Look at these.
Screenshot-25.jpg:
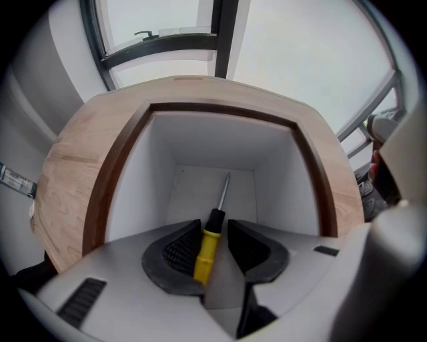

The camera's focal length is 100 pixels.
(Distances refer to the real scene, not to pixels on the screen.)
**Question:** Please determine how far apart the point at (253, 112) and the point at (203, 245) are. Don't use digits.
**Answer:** Thirteen centimetres

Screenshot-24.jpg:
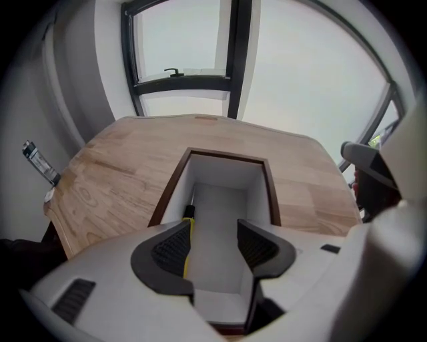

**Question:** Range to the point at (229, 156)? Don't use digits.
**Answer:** Fifteen centimetres

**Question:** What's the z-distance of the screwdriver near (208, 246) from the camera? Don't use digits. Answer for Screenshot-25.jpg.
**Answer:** Nine centimetres

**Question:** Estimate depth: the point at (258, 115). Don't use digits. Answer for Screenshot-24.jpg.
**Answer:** Seventy-six centimetres

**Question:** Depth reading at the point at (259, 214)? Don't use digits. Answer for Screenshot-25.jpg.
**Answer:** Eleven centimetres

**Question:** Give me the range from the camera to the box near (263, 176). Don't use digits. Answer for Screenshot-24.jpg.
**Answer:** Thirteen centimetres

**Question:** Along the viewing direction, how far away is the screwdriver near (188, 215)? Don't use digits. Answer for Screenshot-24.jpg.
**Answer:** Sixteen centimetres

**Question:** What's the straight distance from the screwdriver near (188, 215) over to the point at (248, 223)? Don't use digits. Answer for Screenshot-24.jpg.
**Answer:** Eleven centimetres

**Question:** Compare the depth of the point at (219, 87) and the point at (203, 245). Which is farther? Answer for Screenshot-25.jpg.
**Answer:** The point at (219, 87)

